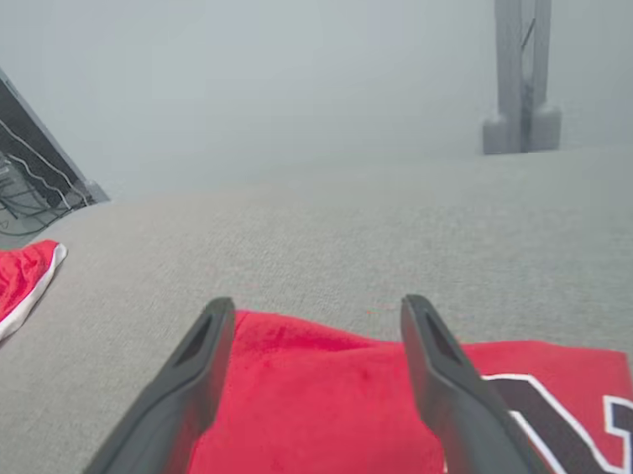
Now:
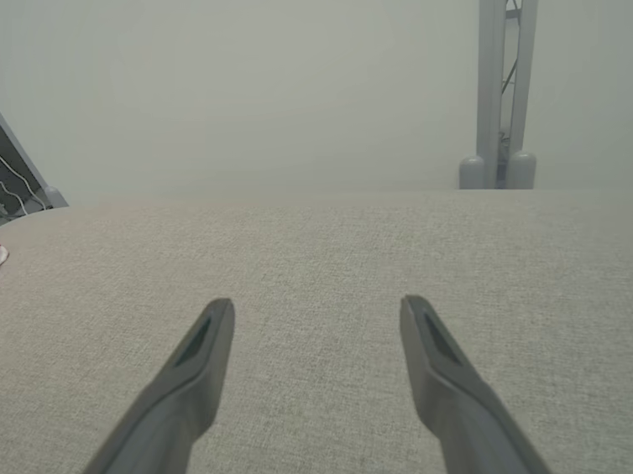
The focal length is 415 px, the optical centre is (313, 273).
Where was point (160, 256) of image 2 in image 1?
[203, 243]
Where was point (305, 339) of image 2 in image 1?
[337, 311]
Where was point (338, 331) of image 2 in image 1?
[367, 303]
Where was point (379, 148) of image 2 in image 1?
[400, 115]
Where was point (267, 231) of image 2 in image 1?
[297, 213]
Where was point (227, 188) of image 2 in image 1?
[255, 166]
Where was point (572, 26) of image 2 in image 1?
out of view
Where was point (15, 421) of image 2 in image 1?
[100, 395]
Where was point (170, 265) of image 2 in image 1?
[213, 251]
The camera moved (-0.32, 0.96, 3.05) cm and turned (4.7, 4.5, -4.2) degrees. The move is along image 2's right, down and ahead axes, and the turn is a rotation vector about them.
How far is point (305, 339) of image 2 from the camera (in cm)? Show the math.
Same point in image 1: (337, 311)
Lens distortion: small
With the camera's turn undone = (337, 311) rotated by (-4.7, -4.5, 4.2) degrees = (300, 346)
Shift in y = 346 - 339 = 7 px, too small to triangulate
Depth by eye: about 24.2 cm
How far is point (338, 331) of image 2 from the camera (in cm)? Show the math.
Same point in image 1: (367, 303)
Lens distortion: small
With the camera's turn undone = (367, 303) rotated by (-4.7, -4.5, 4.2) degrees = (331, 340)
Shift in y = 340 - 331 = 9 px, too small to triangulate
Depth by eye: about 24.2 cm
